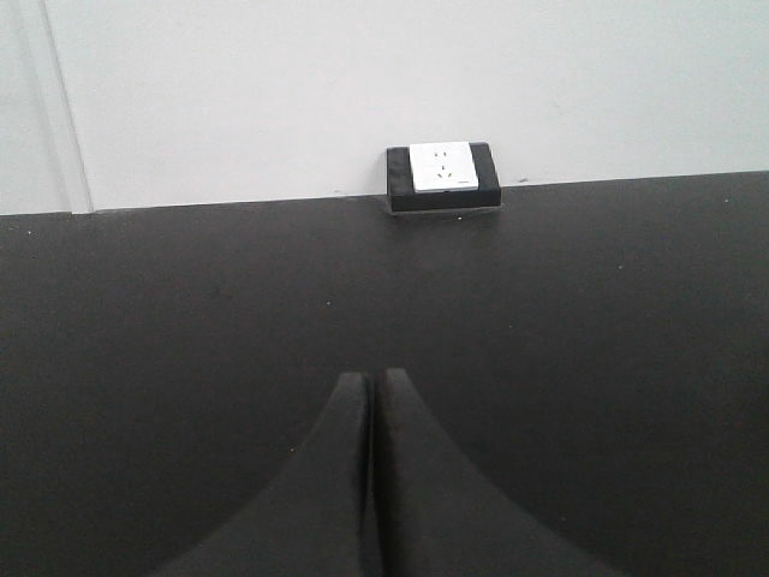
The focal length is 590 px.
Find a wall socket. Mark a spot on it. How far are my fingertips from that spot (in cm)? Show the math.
Where the fingertips would meet: pixel (373, 411), depth ≈ 12.0 cm
Wall socket: pixel (441, 165), depth ≈ 80.8 cm
Ahead = object depth - fingertip depth = 80.8 - 12.0 = 68.8 cm
Right of the fingertips ≈ 9.4 cm
Down from the fingertips ≈ -16.2 cm
Distance = sqrt(ahead^2 + right^2 + down^2) = sqrt(68.8^2 + 9.4^2 + (-16.2)^2) = 71.3 cm
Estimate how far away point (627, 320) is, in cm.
49.1
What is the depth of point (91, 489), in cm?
33.3
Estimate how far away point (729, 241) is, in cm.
64.2
